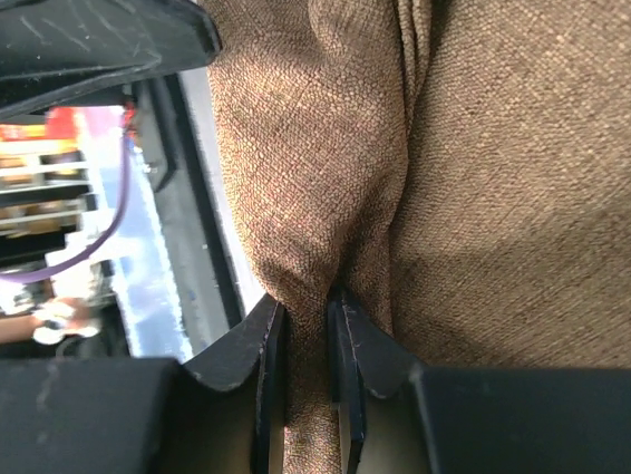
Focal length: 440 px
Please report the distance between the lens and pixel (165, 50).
Looks like 4.1 inches.
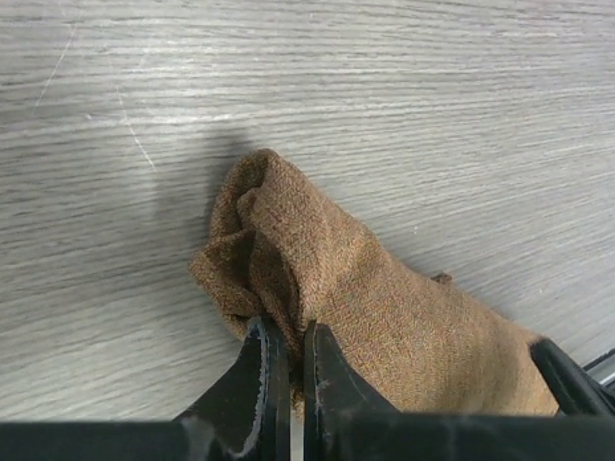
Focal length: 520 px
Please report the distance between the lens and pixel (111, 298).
Looks like 5.9 inches.
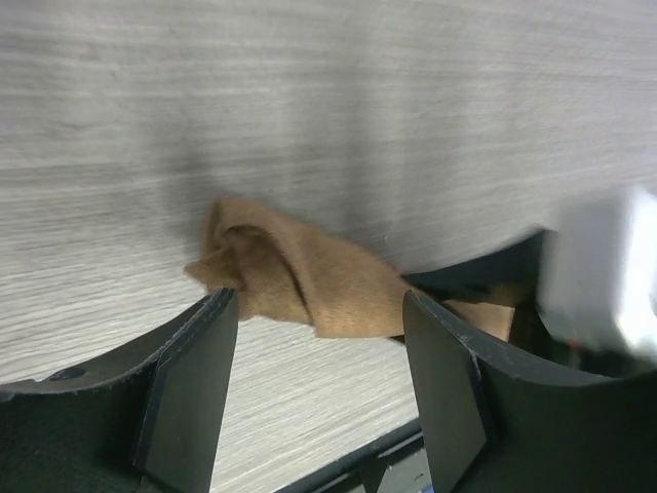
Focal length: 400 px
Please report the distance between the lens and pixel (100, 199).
Looks like 6.6 inches.
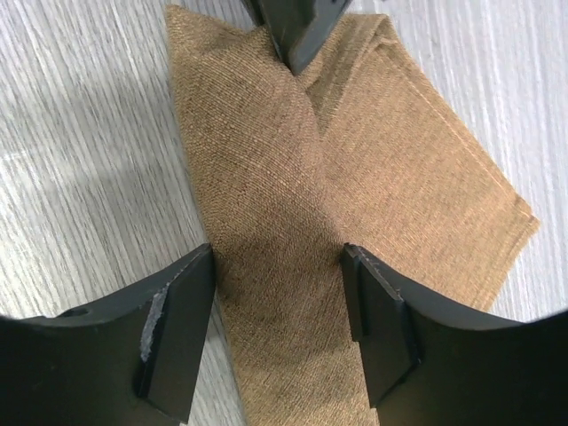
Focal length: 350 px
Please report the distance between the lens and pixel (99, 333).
Looks like 2.4 inches.
